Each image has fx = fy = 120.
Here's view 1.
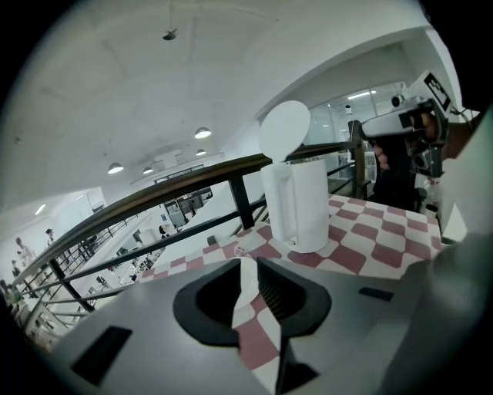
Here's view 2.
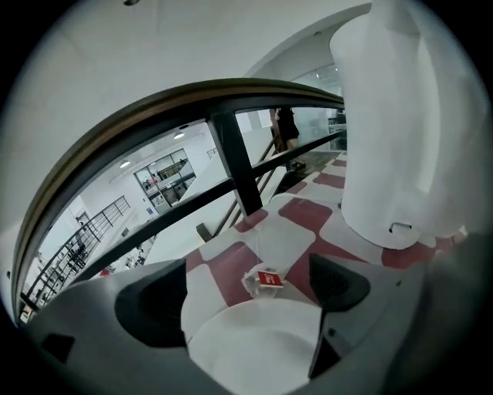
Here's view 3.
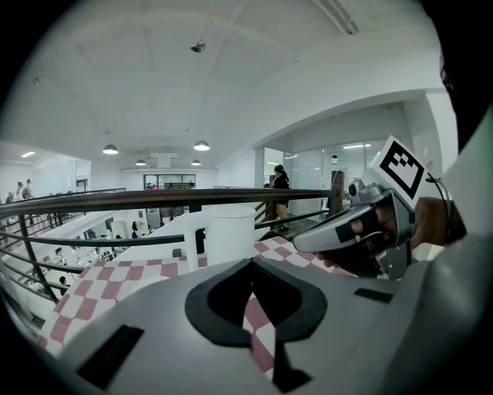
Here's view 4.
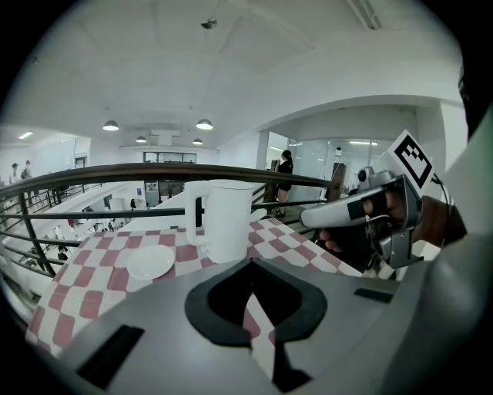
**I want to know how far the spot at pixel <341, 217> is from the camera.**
0.11 m.

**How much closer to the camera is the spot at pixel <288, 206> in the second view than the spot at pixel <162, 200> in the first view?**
0.16 m.

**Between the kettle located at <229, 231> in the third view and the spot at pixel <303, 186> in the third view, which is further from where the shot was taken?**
The spot at pixel <303, 186> in the third view.

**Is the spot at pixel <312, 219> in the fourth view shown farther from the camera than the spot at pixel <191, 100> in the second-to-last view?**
No.

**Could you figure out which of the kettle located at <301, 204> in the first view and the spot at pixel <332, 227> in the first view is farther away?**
The spot at pixel <332, 227> in the first view.

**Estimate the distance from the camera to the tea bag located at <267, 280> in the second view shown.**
0.11 m.

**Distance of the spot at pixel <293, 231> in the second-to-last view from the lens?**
2.75 m.

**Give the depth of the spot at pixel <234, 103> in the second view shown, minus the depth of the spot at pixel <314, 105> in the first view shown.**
-2.55 m.

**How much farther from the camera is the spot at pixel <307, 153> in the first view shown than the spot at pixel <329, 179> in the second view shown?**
0.39 m.

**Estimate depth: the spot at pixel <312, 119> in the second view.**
2.79 m.

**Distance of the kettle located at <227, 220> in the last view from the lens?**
0.29 m.

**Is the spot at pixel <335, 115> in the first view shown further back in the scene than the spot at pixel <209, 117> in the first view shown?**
No.

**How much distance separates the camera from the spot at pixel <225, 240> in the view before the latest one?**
0.26 m.

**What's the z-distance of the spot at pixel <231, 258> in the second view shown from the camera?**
0.16 m.

